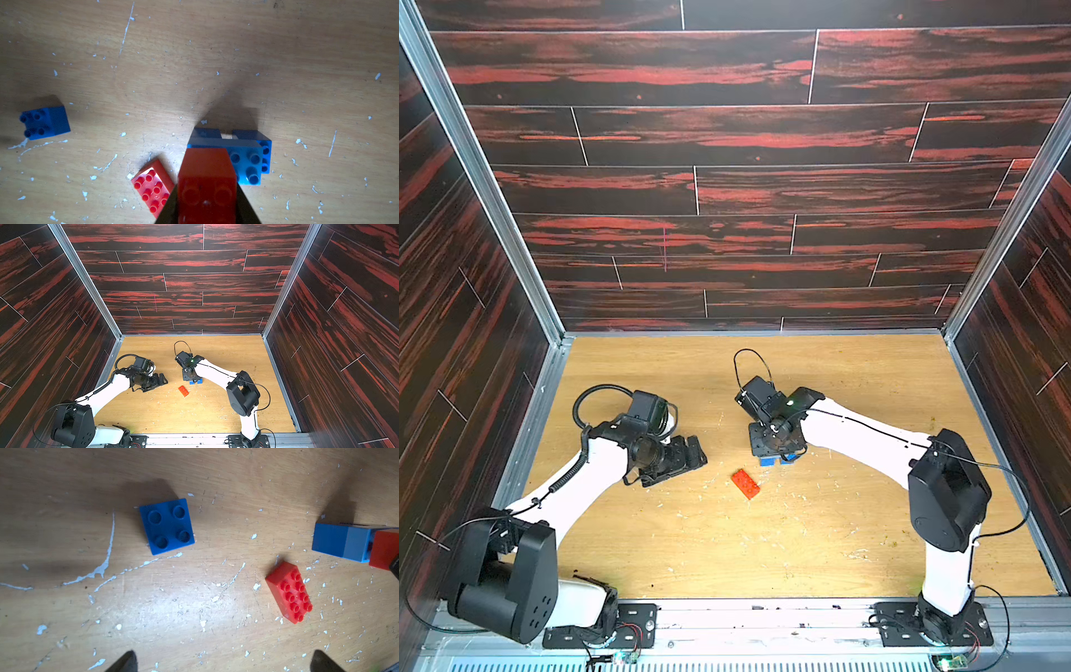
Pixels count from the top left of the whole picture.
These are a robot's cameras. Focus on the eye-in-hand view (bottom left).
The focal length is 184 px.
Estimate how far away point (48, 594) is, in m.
0.122
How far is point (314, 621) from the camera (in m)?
0.275
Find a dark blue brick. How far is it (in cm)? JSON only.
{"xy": [165, 526], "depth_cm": 12.6}
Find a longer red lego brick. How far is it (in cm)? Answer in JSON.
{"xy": [288, 593], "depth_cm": 20.2}
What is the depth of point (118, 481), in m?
0.125
